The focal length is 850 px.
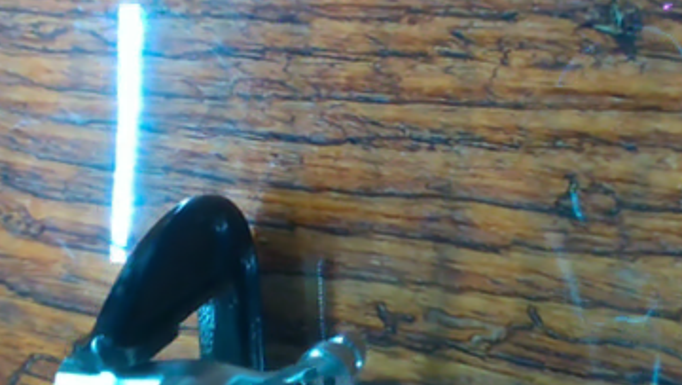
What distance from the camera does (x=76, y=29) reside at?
0.432 metres

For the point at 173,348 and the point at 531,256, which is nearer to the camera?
the point at 531,256

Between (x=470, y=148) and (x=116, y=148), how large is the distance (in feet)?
0.597

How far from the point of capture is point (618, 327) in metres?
0.382

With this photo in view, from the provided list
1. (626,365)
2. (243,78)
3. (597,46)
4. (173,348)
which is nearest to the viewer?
(597,46)

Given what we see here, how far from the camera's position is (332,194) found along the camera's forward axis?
0.409m

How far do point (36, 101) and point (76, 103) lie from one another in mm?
24

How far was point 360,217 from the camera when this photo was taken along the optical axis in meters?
0.408

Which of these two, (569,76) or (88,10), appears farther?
(88,10)

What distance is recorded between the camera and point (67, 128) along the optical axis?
0.446m

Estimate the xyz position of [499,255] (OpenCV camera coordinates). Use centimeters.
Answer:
(7.2, 2.8, 39.1)

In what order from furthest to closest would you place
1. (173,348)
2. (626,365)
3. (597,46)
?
(173,348) > (626,365) > (597,46)

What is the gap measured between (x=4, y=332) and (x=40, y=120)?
124mm

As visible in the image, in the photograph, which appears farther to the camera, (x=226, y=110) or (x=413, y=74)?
(x=226, y=110)

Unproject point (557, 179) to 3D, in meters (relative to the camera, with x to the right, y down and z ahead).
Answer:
(0.096, -0.006, 0.377)

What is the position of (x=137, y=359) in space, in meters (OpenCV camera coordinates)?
(-0.071, 0.058, 0.303)

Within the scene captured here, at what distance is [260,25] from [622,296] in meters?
0.206

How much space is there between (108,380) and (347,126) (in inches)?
6.37

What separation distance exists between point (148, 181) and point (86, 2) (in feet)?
0.310

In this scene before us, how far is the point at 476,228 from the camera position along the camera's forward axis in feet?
1.286

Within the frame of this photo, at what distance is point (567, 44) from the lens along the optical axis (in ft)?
1.193

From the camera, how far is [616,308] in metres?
0.380

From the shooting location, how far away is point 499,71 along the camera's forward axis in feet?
1.229
